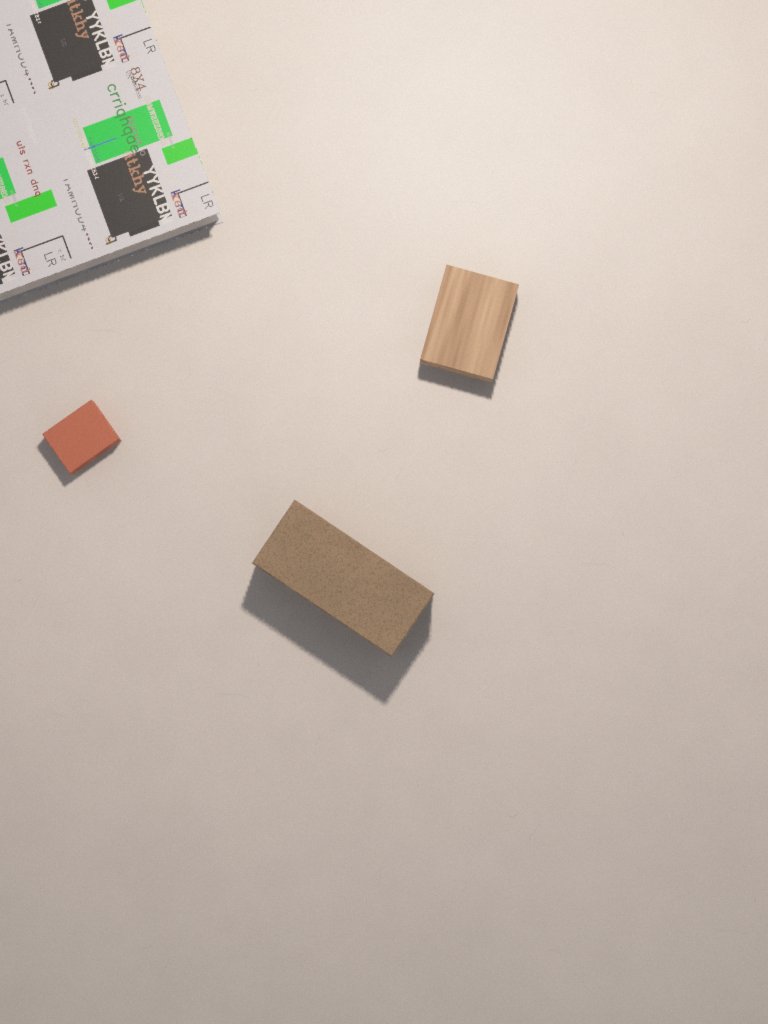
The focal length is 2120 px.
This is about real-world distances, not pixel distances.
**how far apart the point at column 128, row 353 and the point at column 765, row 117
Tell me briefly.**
Straight line: 347 millimetres.

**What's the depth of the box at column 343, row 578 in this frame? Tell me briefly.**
Approximately 1036 millimetres.

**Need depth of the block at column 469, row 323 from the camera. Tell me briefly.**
I'd say 1058 millimetres.

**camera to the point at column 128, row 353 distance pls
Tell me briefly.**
Somewhere near 1077 millimetres.

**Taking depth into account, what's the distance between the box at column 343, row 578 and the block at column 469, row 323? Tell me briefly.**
Best guess: 143 millimetres.

